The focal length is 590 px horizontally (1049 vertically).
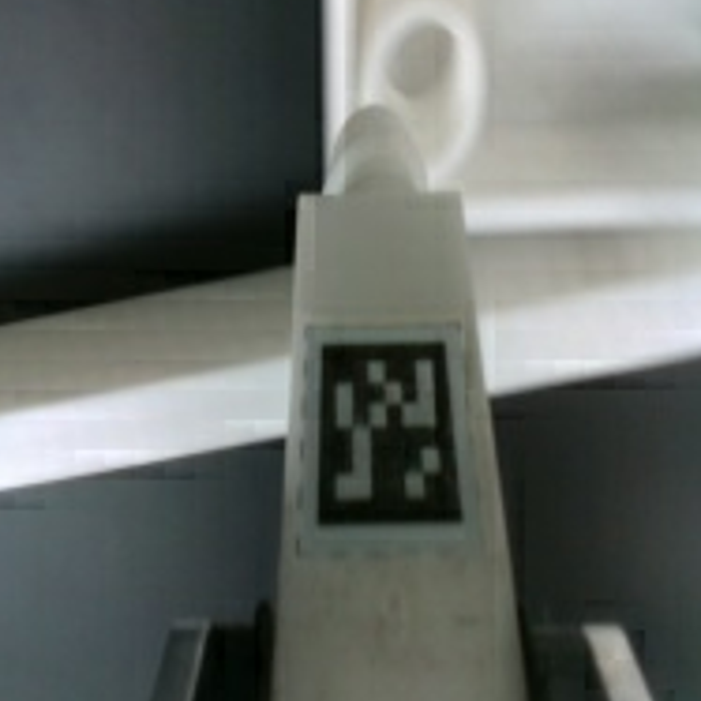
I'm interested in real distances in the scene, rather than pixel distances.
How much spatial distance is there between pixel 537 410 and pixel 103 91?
6.92 inches

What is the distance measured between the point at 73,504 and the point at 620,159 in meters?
0.233

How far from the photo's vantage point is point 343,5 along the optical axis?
15.2 centimetres

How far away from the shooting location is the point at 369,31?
15.8 cm

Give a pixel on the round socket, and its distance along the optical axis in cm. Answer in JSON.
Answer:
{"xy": [417, 91], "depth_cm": 18.4}

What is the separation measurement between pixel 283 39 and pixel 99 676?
0.229 metres

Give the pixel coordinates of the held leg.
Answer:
(384, 447)

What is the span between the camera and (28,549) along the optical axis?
27.7 centimetres

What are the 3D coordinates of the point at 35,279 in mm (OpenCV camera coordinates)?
(-116, -15, 219)

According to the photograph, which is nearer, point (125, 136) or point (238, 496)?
point (125, 136)

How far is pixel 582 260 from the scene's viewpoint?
0.627 ft

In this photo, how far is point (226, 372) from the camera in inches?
7.78

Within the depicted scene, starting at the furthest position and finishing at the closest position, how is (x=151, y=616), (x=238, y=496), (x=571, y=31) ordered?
(x=151, y=616)
(x=238, y=496)
(x=571, y=31)

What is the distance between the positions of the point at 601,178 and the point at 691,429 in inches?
4.35

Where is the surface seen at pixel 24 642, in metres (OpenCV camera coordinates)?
(-0.167, 0.084, 0.304)

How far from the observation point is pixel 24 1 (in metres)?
0.181

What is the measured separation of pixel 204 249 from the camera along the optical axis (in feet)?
0.703

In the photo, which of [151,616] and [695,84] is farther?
[151,616]

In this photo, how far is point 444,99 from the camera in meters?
0.176
